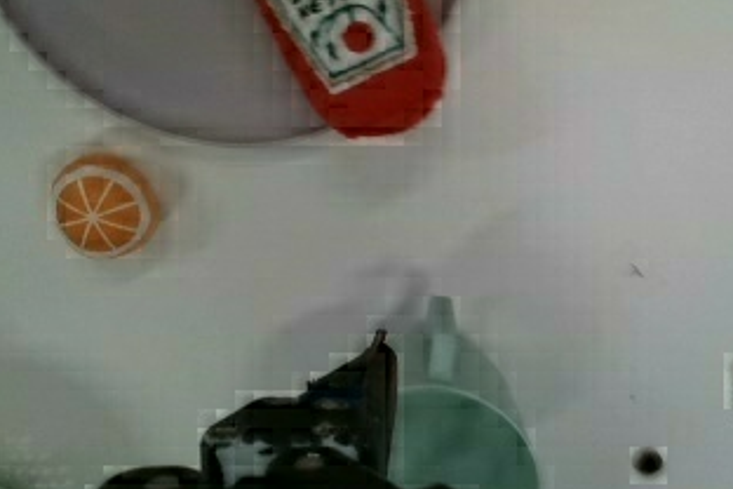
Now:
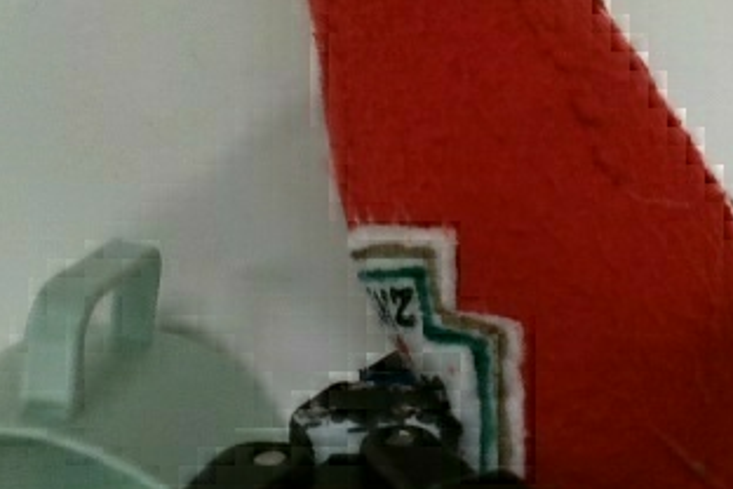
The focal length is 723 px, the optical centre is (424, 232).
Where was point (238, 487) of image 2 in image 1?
on the gripper
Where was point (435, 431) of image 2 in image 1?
on the gripper
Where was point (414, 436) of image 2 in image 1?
on the gripper
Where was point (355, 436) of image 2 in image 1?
on the gripper
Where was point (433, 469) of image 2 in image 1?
on the gripper
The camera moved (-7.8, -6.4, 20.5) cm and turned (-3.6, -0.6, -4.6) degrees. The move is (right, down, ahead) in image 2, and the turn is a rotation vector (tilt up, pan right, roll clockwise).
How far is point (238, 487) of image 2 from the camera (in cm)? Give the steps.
Match in image 1: it moves with the camera, so can't triangulate
Depth by eye ≈ 9.6 cm
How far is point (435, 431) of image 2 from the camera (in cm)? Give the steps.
Match in image 1: it moves with the camera, so can't triangulate
Depth by eye ≈ 11.4 cm
